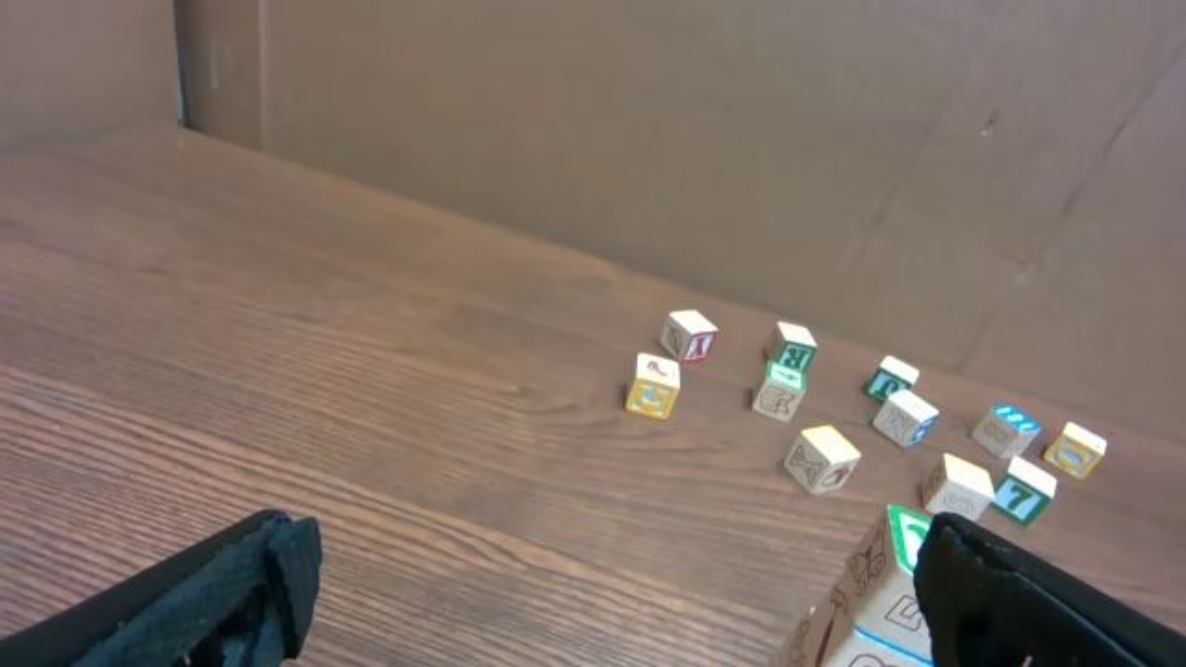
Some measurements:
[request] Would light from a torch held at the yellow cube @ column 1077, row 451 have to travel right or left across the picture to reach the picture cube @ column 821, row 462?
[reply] Left
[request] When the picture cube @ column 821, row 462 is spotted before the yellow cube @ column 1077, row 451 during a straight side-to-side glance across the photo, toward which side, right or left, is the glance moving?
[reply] Right
